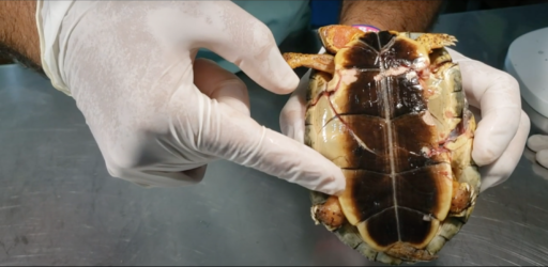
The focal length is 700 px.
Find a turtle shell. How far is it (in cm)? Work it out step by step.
Pixel: (395, 144)
Edges: (376, 33), (412, 260)
Size in the image = sqrt((412 - 376)**2 + (260 - 33)**2) = 230 px
Physical size ~ 12.5 cm
Distance = focal length * physical size / size in the image = 700 * 12.5 / 230 = 38.0 cm
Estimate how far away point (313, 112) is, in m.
0.39
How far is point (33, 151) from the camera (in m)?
0.48
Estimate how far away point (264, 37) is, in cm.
35.5
